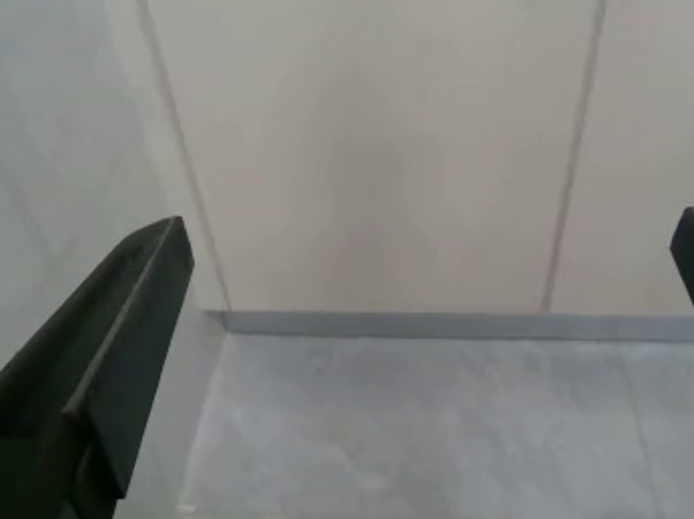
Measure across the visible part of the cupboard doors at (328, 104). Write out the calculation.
Physical span ≈ 36.3 cm
Endpoints: (179, 104), (578, 104)
Span in pixels = 578 − 179 = 399 px
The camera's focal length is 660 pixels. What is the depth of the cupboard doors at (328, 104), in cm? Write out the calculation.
Distance from the camera = focal length × physical span ÷ span in pixels = 660 × 36.3 ÷ 399 = 60.0 cm
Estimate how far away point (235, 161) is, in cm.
63.7
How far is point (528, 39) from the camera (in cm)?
54.6
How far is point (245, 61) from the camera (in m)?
0.567
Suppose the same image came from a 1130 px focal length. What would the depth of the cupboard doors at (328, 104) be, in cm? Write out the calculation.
Distance from the camera = focal length × physical span ÷ span in pixels = 1130 × 36.3 ÷ 399 = 102.8 cm
